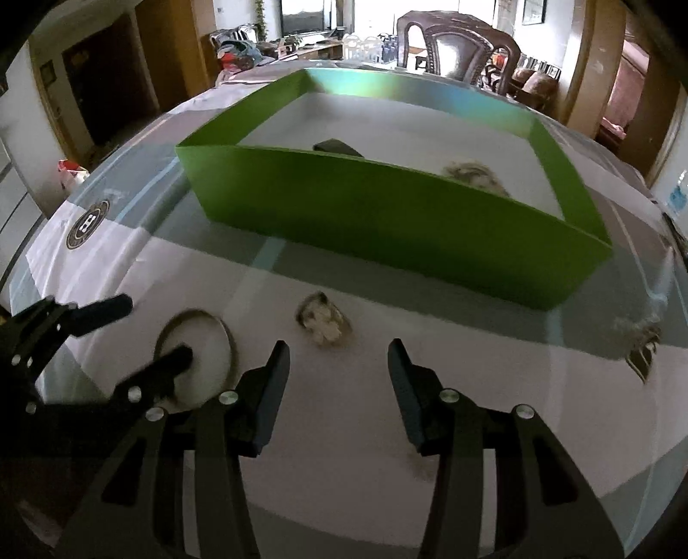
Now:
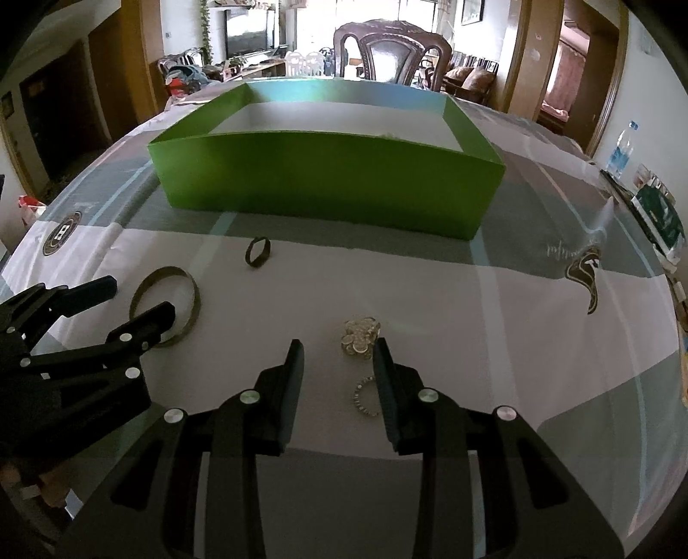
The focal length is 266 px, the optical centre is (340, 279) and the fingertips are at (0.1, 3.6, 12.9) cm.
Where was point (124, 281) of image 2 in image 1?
[149, 307]
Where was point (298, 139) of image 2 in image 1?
[355, 166]
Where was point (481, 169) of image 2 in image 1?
[585, 243]
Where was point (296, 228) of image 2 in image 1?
[357, 274]
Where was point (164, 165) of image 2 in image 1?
[195, 173]
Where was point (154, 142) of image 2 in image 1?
[183, 145]
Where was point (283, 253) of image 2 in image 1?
[344, 313]
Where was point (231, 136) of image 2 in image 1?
[273, 152]
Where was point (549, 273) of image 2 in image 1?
[611, 354]
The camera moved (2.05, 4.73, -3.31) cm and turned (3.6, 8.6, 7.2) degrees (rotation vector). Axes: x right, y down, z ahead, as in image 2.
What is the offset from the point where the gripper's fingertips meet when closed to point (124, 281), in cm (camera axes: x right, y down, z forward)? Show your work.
Same point in image 1: (149, 307)
Lens distortion: too large to triangulate
Depth by eye ≈ 16.2 cm
Right of the camera ≈ -17.5 cm
Down from the camera ≈ 0.2 cm
From the fingertips = (right, down, depth) − fingertips = (-17.5, 0.2, 16.2) − (0.1, 3.6, 12.9) = (-17.6, -3.4, 3.3) cm
Would closing now pinch that exact spot? no
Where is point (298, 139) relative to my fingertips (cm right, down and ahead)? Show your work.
Same point in image 1: (355, 166)
Lens distortion: too large to triangulate
Depth by eye ≈ 15.0 cm
Right of the camera ≈ -2.7 cm
Down from the camera ≈ -8.9 cm
From the fingertips = (right, down, depth) − fingertips = (-2.7, -8.9, 15.0) − (0.1, 3.6, 12.9) = (-2.8, -12.5, 2.1) cm
Would closing now pinch that exact spot? no
